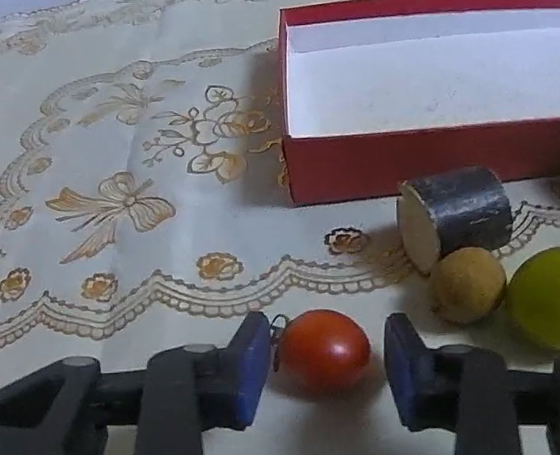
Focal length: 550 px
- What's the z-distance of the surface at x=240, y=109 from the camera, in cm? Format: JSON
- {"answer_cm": 32.7}
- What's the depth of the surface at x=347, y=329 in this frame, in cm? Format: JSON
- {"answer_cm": 16.4}
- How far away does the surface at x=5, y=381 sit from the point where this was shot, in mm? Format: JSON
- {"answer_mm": 185}
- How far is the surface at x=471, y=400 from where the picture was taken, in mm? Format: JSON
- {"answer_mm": 83}
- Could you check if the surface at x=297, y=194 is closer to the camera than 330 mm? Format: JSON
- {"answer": true}
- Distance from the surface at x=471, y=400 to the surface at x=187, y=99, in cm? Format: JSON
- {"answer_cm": 30.0}
